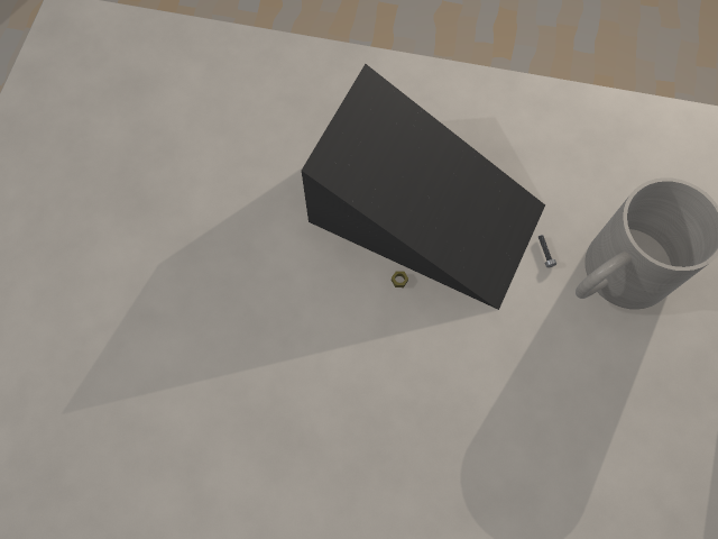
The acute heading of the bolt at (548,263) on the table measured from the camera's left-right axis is 76 degrees.
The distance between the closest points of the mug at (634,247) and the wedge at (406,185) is 4.9 cm.
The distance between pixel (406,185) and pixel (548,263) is 14.3 cm.
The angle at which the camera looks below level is 69 degrees.
